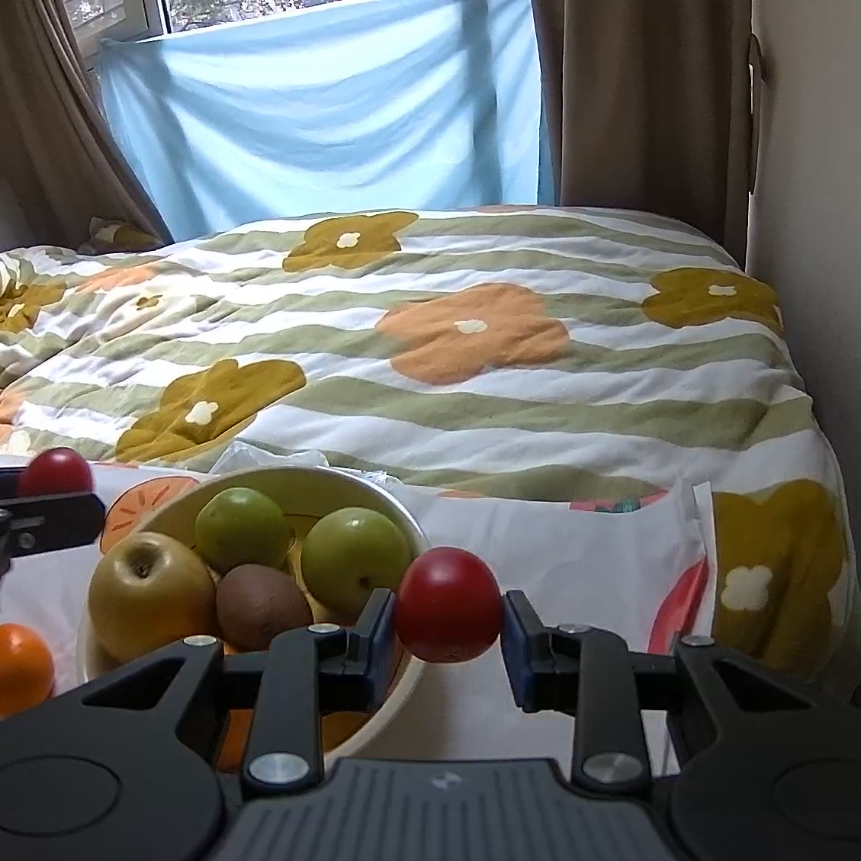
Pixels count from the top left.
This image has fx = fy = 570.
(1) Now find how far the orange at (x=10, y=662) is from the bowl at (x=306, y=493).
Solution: ~0.213 m.
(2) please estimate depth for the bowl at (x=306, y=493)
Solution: ~0.338 m.
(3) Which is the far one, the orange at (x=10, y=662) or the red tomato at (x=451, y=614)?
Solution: The orange.
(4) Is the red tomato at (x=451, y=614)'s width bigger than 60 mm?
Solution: No.
